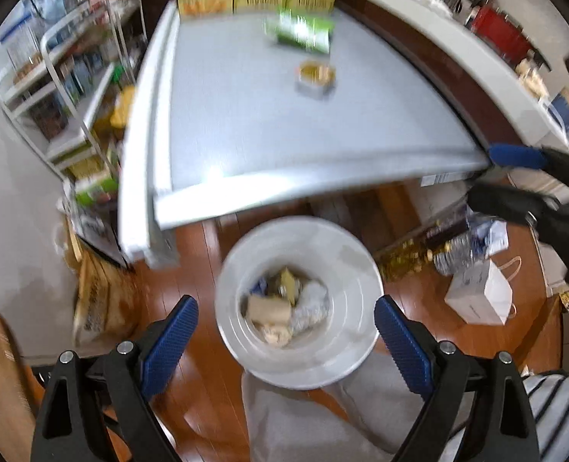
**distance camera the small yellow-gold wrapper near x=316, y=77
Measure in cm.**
Around 19.0 cm.

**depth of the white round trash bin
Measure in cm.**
Estimated at 42.1 cm.

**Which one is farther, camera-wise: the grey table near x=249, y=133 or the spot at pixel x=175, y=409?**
It's the spot at pixel x=175, y=409.

